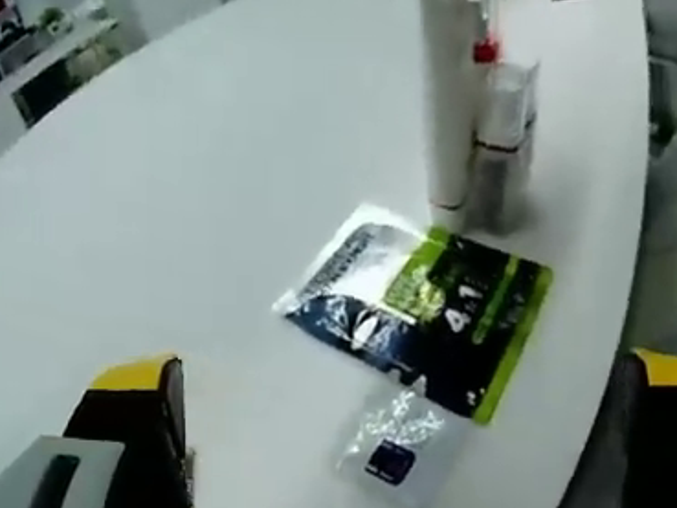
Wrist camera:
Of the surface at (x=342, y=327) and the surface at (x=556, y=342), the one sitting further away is the surface at (x=342, y=327).
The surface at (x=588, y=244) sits 25 centimeters from the camera.
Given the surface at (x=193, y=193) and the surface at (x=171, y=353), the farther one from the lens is the surface at (x=193, y=193).
